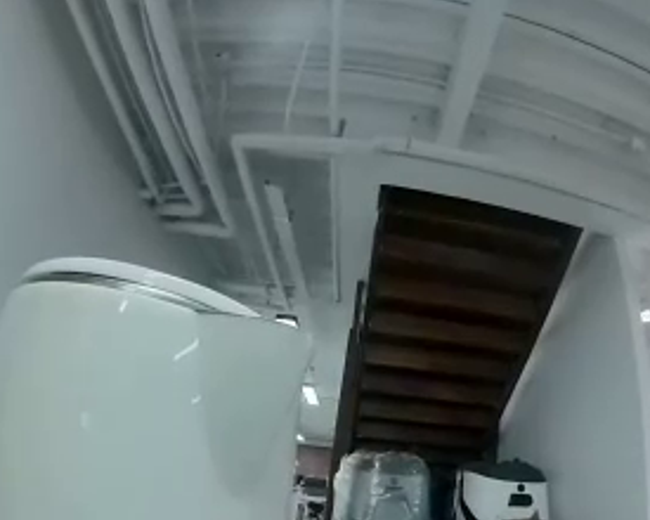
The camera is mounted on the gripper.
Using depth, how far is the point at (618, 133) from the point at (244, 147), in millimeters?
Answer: Approx. 1897 millimeters.
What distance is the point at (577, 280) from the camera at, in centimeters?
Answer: Approx. 209.3 centimeters.
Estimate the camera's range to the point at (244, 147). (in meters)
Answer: Approx. 1.888 meters.
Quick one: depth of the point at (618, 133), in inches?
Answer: Approx. 61.4 inches.
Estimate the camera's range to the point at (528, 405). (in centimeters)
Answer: Approx. 234.1 centimeters.
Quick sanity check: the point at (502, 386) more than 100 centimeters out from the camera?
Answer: Yes.
